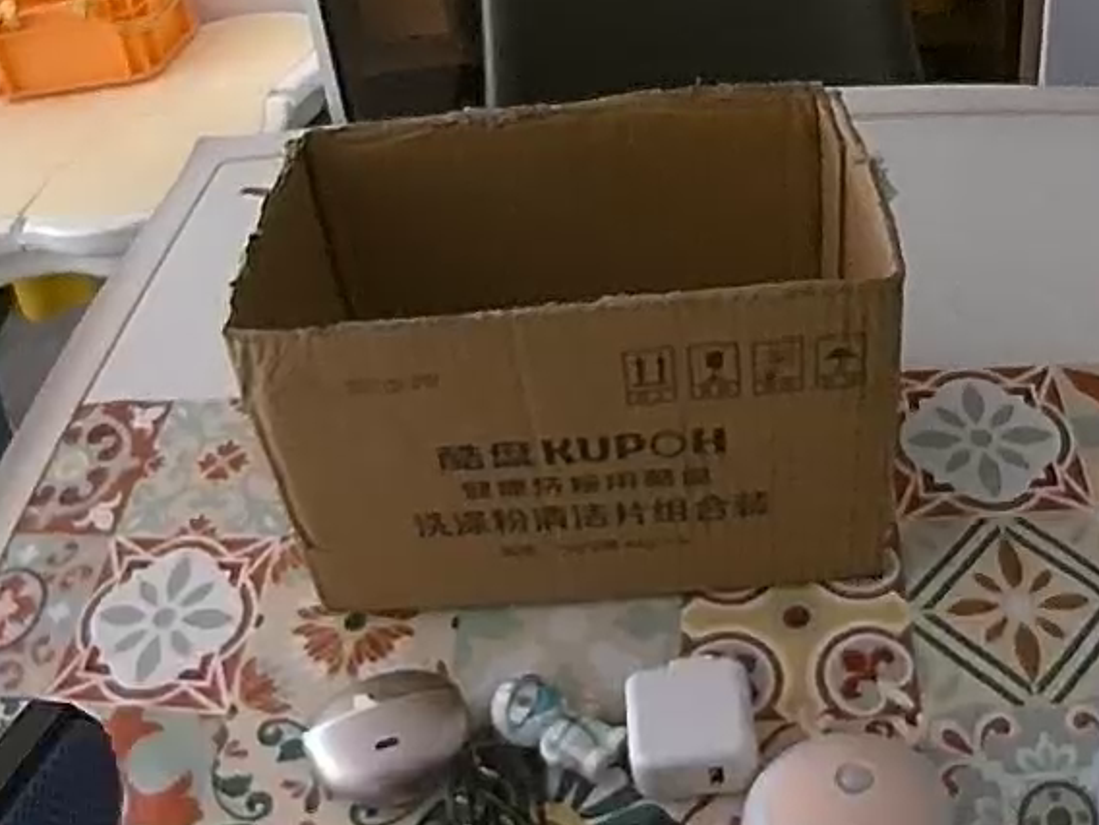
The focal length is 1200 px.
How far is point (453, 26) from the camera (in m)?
1.473
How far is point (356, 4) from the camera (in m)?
1.432
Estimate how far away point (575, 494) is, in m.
0.439
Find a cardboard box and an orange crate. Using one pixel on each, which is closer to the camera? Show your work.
Cardboard box: pixel (558, 353), depth ≈ 39.3 cm
Orange crate: pixel (107, 20), depth ≈ 150.1 cm
Depths: 39.3 < 150.1
Closer: cardboard box
